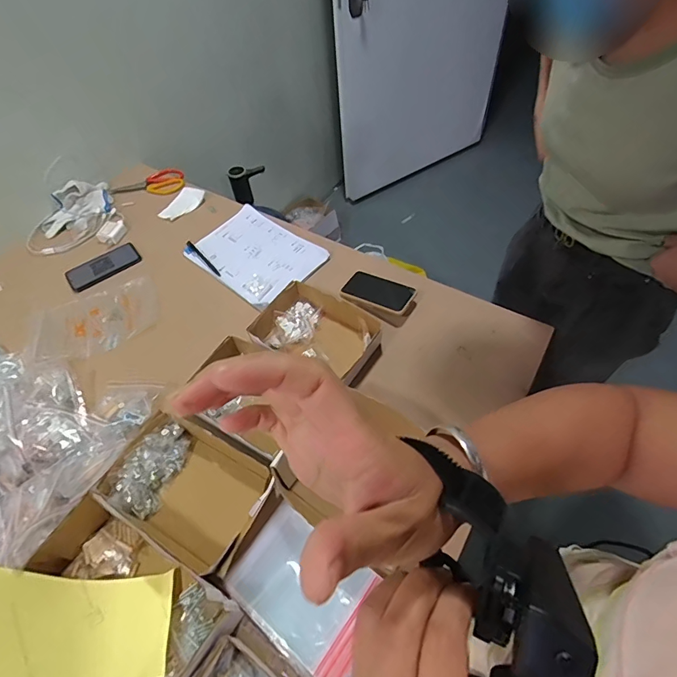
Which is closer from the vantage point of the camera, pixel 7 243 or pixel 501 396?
pixel 501 396

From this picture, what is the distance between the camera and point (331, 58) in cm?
148.8

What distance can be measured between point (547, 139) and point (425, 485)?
0.61m

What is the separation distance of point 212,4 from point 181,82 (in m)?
0.27

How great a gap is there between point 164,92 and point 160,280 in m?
0.89

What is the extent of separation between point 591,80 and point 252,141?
1399mm

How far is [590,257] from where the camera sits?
670 millimetres

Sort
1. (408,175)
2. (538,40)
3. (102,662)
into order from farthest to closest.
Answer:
(408,175) > (538,40) > (102,662)

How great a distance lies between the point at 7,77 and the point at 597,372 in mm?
1397

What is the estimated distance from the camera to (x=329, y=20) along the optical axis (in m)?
1.37

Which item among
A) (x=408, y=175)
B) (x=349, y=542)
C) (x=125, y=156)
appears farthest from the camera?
(x=408, y=175)

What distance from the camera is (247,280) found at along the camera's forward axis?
3.121 feet

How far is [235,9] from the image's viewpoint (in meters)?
1.32

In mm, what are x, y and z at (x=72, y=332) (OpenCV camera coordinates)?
(-553, -15, 903)

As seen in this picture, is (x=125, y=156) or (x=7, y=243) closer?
(x=7, y=243)

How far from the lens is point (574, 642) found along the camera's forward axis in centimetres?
17.8

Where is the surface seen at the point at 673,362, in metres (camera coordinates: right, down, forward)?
(0.652, 0.045, 0.811)

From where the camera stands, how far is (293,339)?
85.0 centimetres

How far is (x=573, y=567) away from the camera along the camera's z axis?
1.378 ft

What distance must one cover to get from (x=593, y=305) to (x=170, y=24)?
147.9cm

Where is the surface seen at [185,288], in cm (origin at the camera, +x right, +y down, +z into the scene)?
(-34.0, -11.4, 95.8)

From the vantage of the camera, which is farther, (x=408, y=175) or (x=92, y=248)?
(x=408, y=175)

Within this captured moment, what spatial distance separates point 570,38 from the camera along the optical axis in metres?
0.58
